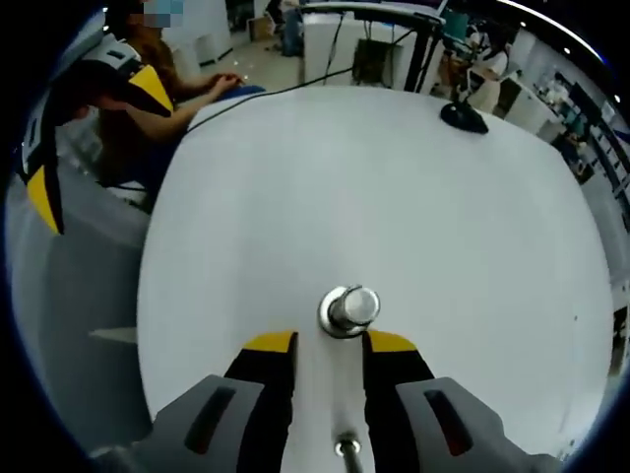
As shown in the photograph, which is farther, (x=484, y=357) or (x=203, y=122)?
(x=203, y=122)

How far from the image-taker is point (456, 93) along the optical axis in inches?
52.07

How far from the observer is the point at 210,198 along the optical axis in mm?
192

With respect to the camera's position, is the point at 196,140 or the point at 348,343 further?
the point at 196,140

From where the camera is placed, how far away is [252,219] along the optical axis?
18.1 cm

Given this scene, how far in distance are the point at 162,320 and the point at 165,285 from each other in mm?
34

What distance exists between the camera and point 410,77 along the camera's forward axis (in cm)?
44.9

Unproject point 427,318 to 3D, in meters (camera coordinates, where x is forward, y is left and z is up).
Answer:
(0.144, -0.084, -0.062)

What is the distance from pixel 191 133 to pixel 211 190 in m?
0.151

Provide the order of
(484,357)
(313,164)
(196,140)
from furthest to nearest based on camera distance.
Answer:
(196,140)
(313,164)
(484,357)

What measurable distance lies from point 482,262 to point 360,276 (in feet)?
0.427

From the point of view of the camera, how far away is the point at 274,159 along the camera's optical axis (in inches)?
8.40

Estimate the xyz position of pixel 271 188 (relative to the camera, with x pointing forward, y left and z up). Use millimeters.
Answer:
(196, 49, 51)

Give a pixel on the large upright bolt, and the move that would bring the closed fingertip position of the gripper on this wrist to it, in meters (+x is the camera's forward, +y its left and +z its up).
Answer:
(348,309), offset (-0.040, -0.007, 0.033)

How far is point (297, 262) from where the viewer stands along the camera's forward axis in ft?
0.540

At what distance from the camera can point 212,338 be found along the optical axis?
0.137 meters

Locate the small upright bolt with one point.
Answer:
(345, 449)

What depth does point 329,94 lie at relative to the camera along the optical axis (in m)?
0.282

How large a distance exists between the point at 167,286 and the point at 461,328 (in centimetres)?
26.4
